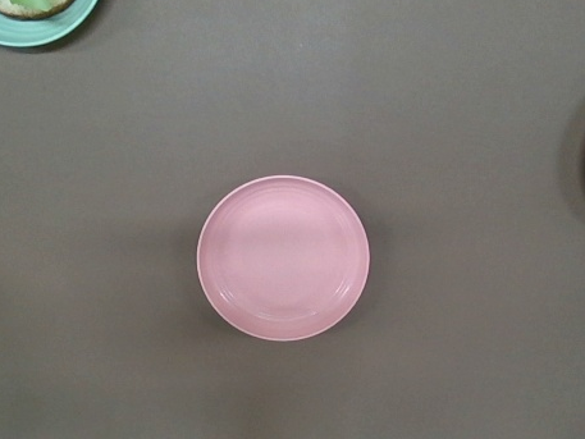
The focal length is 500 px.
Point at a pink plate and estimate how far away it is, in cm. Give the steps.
Pixel: (283, 252)
Endpoints: (197, 257), (369, 257)
Span in pixels = 369 − 197 = 172 px
Physical span ≈ 19.7 cm
Depth = focal length × physical span / span in pixels = 500 × 19.7 / 172 = 57.3 cm
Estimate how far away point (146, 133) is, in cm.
54.3
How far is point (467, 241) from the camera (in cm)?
59.2
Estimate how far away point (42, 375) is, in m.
0.636
